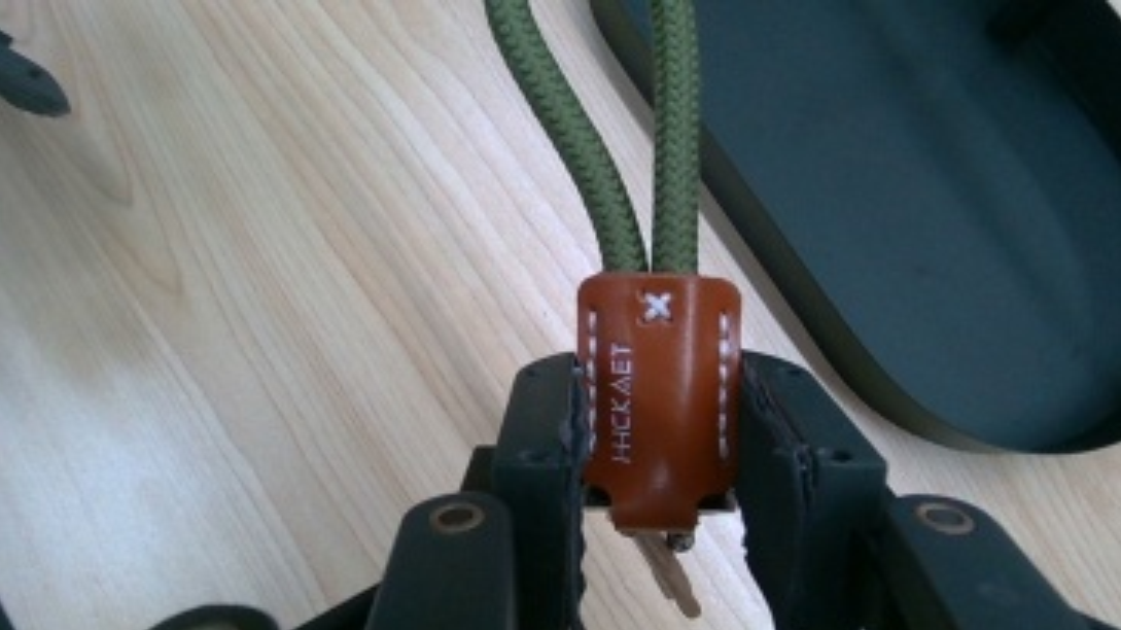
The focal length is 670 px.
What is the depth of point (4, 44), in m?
0.20
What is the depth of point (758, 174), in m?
0.26
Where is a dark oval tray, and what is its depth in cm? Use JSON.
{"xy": [968, 177], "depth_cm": 26.2}
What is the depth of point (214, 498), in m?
0.23
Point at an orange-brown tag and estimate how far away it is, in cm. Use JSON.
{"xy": [659, 316], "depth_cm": 9.3}
